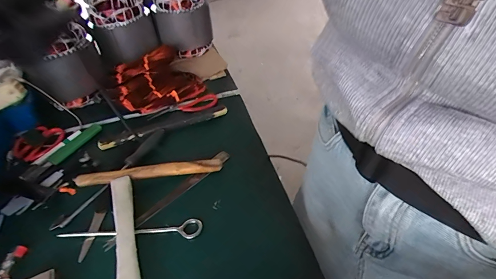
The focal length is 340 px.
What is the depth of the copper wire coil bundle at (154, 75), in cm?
82.2
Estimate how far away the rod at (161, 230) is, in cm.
51.4
